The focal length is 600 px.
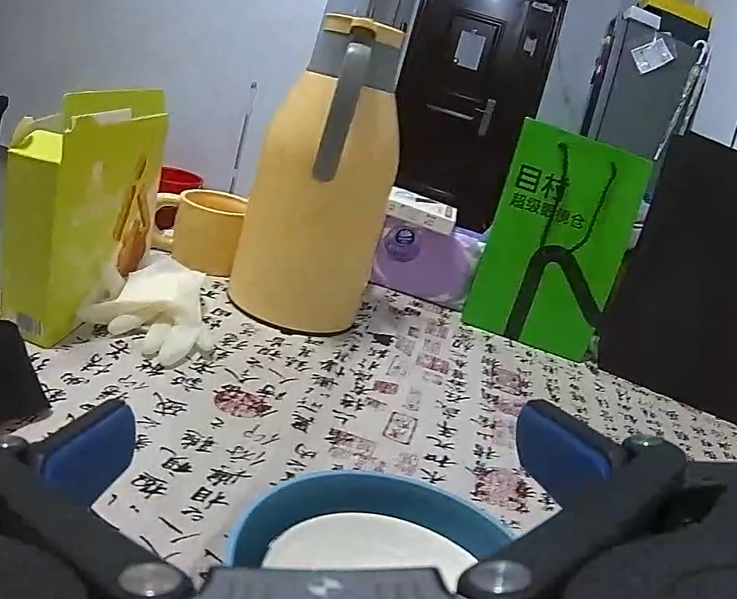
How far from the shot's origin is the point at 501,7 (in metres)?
4.641

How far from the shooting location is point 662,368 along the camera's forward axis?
2.423ft

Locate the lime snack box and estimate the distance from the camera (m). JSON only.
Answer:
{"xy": [82, 214], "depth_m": 0.440}

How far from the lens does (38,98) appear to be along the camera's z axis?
10.443ft

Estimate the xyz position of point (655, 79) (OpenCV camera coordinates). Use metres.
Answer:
(1.656, -1.212, 2.957)

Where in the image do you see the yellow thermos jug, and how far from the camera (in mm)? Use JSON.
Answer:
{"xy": [319, 206], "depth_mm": 573}

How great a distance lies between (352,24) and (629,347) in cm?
53.8

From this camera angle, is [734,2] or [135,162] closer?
[135,162]

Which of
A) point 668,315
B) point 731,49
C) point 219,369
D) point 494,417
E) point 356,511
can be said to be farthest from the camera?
point 731,49

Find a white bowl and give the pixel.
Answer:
(367, 542)

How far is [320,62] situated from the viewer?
0.569 m

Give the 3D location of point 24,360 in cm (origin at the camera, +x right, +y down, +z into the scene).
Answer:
(-24.0, 4.7, 36.9)

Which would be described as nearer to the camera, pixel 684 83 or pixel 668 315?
pixel 668 315

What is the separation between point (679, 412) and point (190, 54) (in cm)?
303.5

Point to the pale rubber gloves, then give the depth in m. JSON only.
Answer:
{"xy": [163, 314], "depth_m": 0.521}

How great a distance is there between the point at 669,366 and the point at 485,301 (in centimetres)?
27.3

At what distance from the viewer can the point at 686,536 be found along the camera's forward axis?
6.6cm

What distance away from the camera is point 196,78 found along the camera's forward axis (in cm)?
299.9

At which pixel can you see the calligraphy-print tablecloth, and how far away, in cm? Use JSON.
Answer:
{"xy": [371, 390], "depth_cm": 55.5}

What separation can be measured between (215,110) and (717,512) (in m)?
3.267

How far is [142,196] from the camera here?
0.564 m

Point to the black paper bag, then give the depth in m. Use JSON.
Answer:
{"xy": [723, 278], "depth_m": 0.686}

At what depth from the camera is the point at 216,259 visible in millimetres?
693
